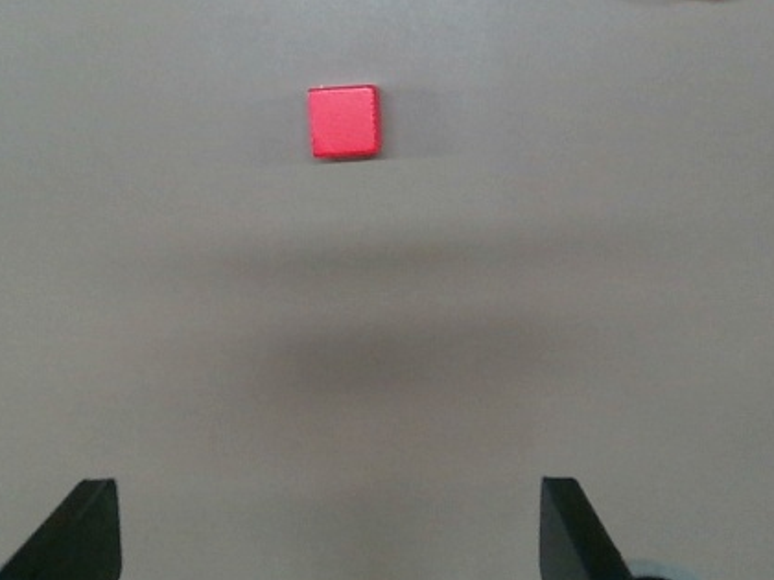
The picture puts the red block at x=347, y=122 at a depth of 513 mm.
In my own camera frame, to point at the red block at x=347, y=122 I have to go up.
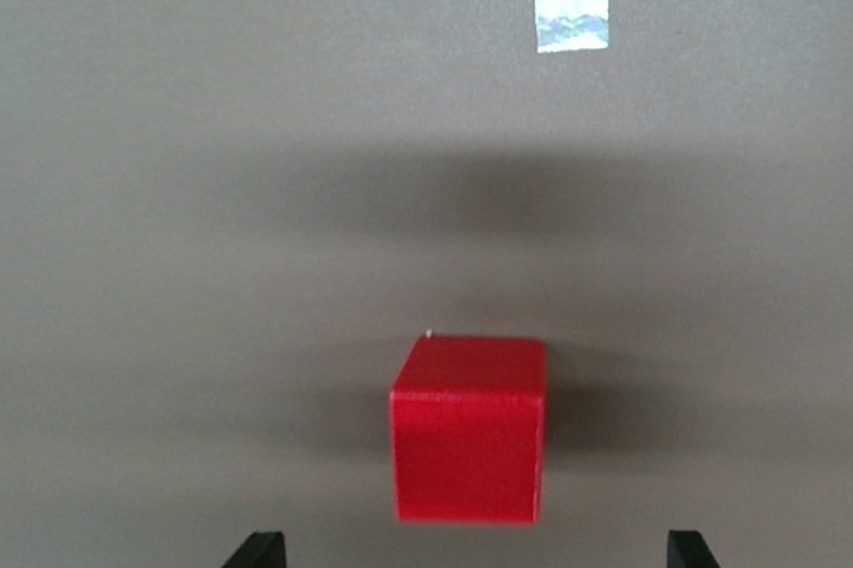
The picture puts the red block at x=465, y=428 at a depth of 202 mm.
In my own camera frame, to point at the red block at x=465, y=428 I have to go up.
